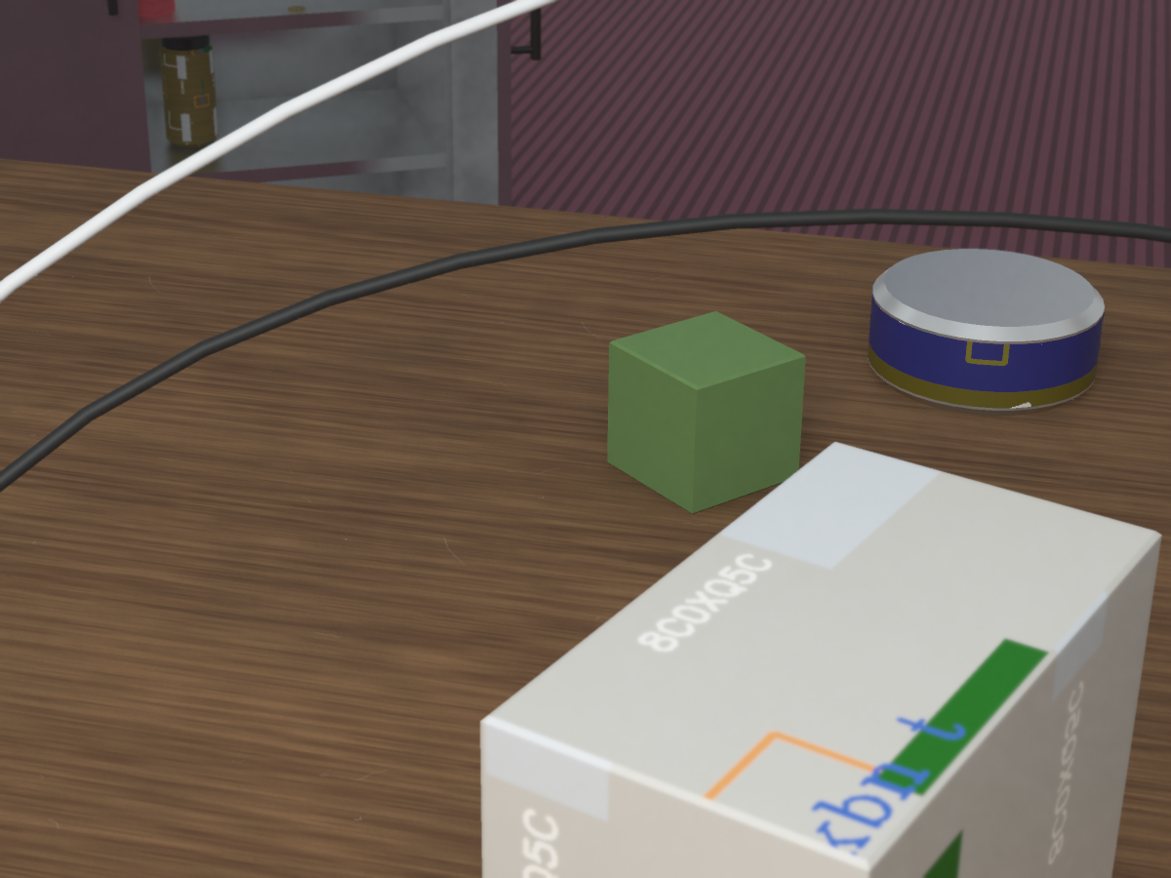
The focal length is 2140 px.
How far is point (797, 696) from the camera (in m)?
0.292
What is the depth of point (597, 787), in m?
0.280
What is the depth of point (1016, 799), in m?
0.305
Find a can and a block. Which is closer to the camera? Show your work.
Can: at (985, 332), depth ≈ 75.7 cm
Block: at (705, 410), depth ≈ 68.6 cm
Comparison: 68.6 < 75.7
Closer: block
